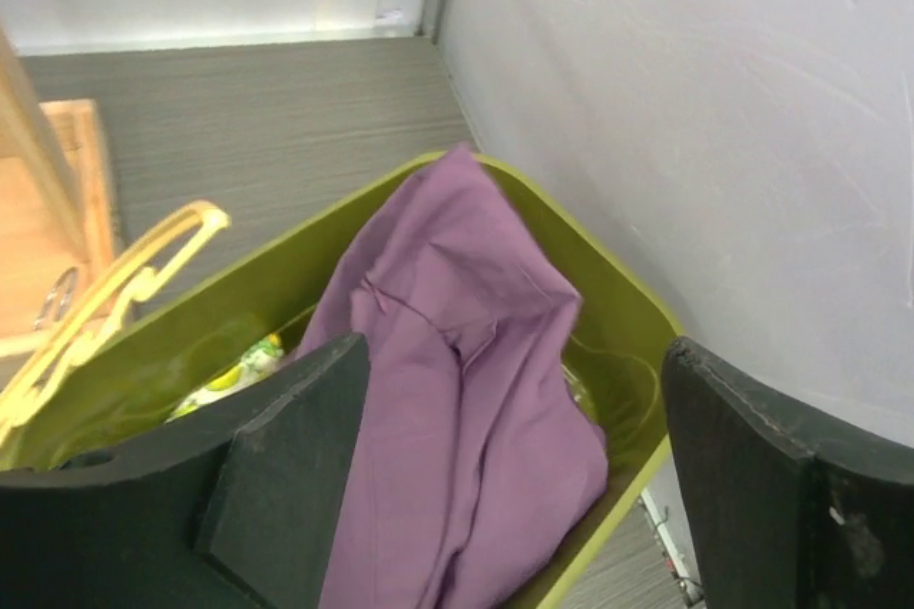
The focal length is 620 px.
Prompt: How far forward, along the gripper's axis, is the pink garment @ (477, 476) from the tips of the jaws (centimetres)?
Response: 6.5

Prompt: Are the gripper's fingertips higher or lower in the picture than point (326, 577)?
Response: higher

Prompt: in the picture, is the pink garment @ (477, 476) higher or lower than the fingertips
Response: lower

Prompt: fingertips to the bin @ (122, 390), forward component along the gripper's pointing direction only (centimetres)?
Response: 10.0

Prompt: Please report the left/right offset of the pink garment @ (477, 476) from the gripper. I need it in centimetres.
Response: 2.4 left

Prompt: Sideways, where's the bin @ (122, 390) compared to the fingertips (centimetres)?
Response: 23.6 left

